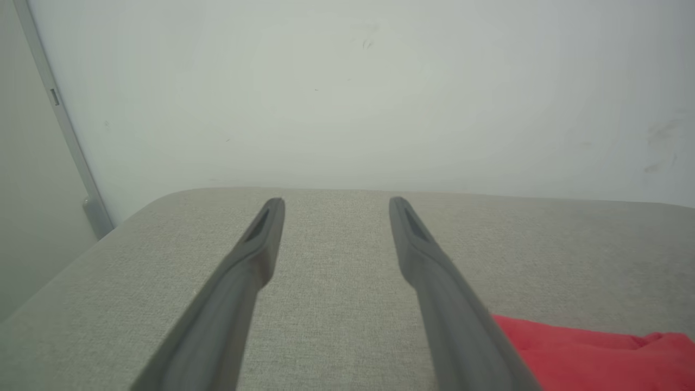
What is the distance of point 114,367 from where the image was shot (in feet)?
0.677

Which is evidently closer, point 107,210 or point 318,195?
point 318,195

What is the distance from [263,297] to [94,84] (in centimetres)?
68.5

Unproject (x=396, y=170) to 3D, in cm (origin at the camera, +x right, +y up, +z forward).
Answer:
(12.6, 3.6, 65.3)

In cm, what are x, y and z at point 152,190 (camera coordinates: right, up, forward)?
(-52.0, -1.5, 71.6)

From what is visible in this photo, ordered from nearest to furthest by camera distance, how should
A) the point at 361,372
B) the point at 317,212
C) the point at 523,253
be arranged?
the point at 361,372, the point at 523,253, the point at 317,212

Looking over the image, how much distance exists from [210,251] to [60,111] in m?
0.637

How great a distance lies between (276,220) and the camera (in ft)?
0.300

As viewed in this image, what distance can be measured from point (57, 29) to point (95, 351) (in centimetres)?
71.1

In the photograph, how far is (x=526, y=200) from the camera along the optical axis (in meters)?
0.466

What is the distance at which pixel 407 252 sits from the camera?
8.0cm

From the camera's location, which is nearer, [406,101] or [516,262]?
[516,262]

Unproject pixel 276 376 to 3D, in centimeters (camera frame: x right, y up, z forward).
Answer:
(-5.2, -14.7, 20.2)

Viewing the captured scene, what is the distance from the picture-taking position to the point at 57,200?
2.028ft

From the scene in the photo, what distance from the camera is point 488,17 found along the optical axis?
0.507 meters

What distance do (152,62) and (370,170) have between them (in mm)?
539

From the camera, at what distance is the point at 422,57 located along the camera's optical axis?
543 mm

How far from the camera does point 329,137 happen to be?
624 mm

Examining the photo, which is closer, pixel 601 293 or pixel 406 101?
pixel 601 293

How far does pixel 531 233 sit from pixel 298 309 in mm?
331

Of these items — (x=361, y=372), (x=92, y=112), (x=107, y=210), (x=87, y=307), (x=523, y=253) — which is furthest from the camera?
(x=107, y=210)

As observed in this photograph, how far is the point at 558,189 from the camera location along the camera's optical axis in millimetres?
664

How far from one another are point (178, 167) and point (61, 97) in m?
0.307
